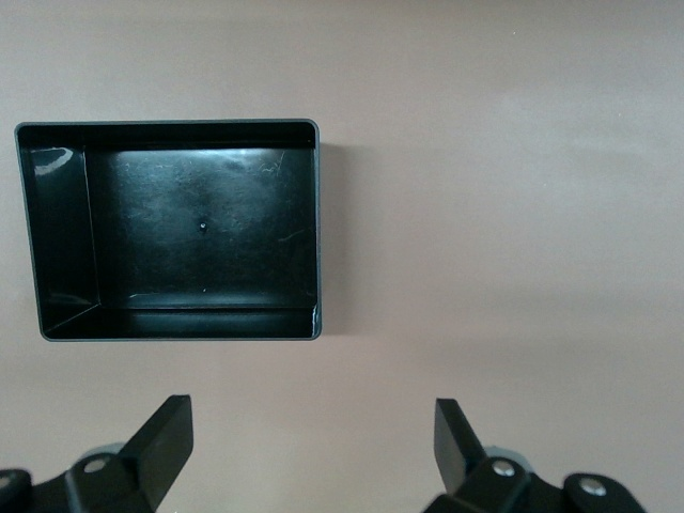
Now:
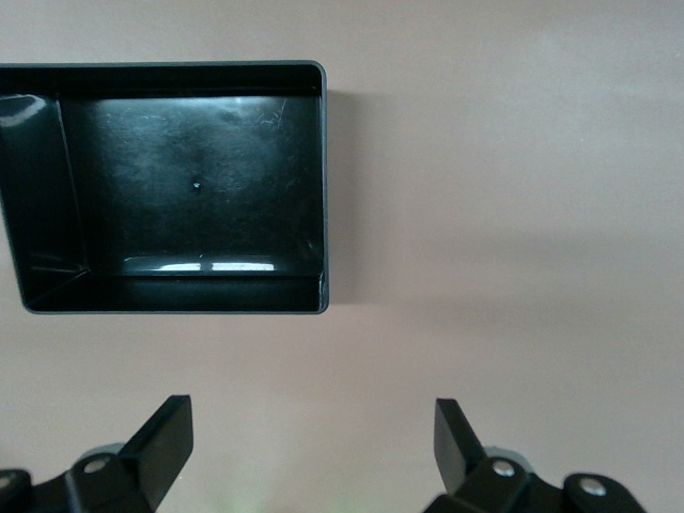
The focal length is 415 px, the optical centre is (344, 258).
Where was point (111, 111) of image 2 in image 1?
[130, 161]
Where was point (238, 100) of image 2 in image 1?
[242, 152]
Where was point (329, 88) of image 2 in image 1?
[322, 141]
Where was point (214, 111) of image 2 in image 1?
[221, 161]
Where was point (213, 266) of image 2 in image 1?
[215, 299]
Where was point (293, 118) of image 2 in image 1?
[290, 166]
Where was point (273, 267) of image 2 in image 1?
[270, 300]
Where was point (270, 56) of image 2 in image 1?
[271, 114]
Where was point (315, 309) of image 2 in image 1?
[309, 335]
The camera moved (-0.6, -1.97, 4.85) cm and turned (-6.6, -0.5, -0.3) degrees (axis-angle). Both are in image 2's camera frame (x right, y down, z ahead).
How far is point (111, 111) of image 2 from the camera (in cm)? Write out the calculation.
In image 1: (130, 161)
Lens distortion: small
Corrected for the turn = (130, 161) rotated by (6.6, 0.5, 0.3) degrees = (128, 108)
Parallax in x = 128 - 111 = 17 px
Pixels from centre = 128 - 344 = -216 px
Depth = (focal length * move right - pixels from centre * move ahead) / parallax = (415 * (-0.6) - (-216) * 4.85) / 17 = (-249 - (-1047.6)) / 17 = 798.6 / 17 = 47.0 cm
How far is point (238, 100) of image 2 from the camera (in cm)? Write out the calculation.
In image 1: (242, 152)
Lens distortion: small
Corrected for the turn = (242, 152) rotated by (6.6, 0.5, 0.3) degrees = (243, 99)
Parallax in x = 243 - 238 = 5 px, too small to triangulate
Estimated depth: about 46.6 cm
